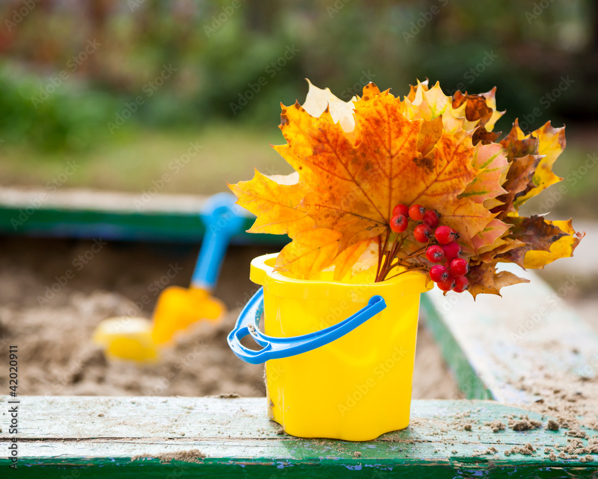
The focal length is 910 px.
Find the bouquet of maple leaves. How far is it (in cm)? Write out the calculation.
Pixel: (408, 188)
Opposite edges: (229, 186), (583, 234)
Apparent span = √((583 - 229)² + (234 - 186)²) = 357 px
Actual span ≈ 28.0 cm
Distance = focal length · actual span / apparent span = 910 · 28.0 / 357 = 71.4 cm
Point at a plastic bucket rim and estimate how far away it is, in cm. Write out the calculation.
Pixel: (333, 287)
Opposite edges: (251, 279), (430, 288)
Apparent span = √((430 - 251)² + (288 - 279)²) = 179 px
Actual span ≈ 14.0 cm
Distance = focal length · actual span / apparent span = 910 · 14.0 / 179 = 71.2 cm
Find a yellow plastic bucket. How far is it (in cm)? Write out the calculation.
Pixel: (345, 363)
Opposite edges: (322, 273), (365, 439)
Apparent span = √((365 - 322)² + (439 - 273)²) = 171 px
Actual span ≈ 13.7 cm
Distance = focal length · actual span / apparent span = 910 · 13.7 / 171 = 72.9 cm
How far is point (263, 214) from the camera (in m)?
0.730
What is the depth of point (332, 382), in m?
0.728
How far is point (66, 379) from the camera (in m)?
1.083
